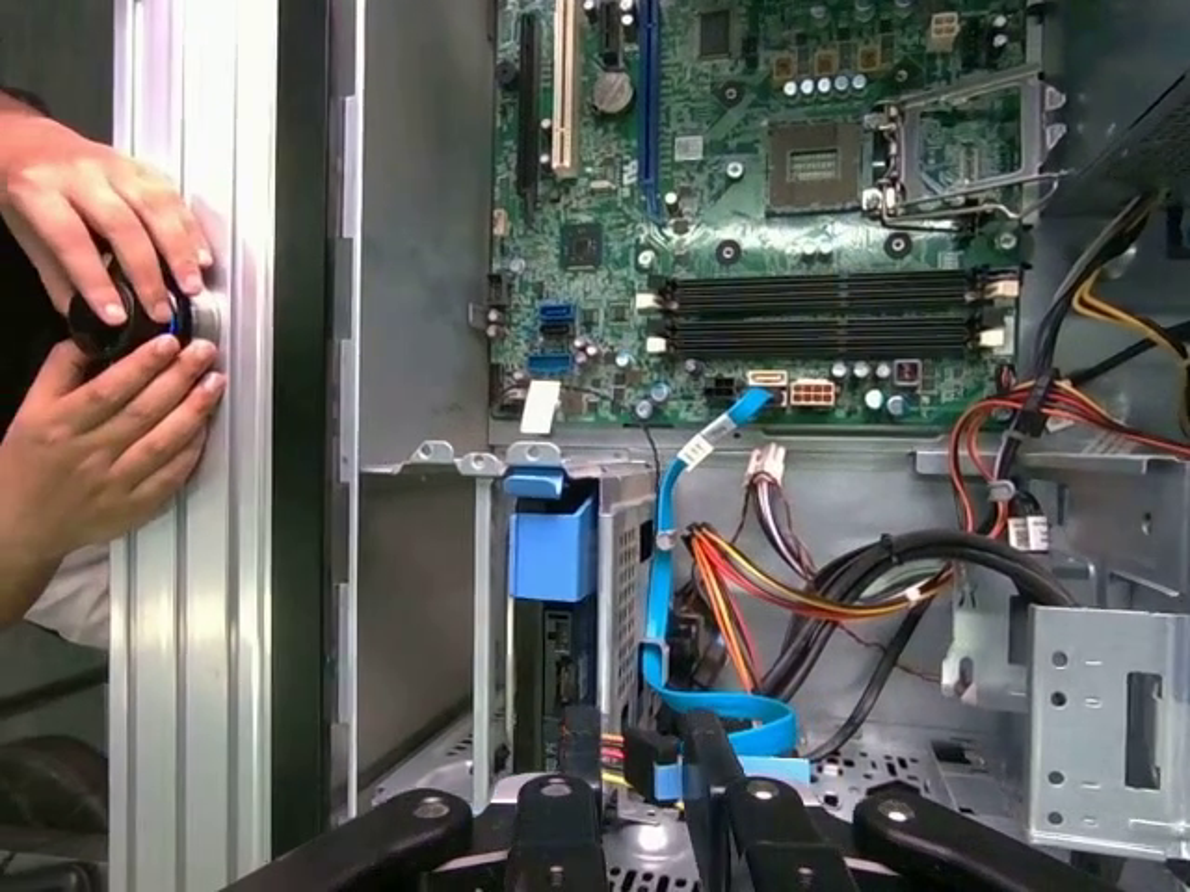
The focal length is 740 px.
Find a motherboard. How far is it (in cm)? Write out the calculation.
Position in the image: (757, 194)
Opposite edges: (493, 209), (1021, 218)
Span in the image = √((1021 − 493)² + (218 − 209)²) = 528 px
Physical span ≈ 24.3 cm
Distance = focal length × physical span / span in the image = 740 × 24.3 / 528 = 34.1 cm
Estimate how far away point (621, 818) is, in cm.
25.7
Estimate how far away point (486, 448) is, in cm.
38.6
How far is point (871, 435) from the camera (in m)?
0.34
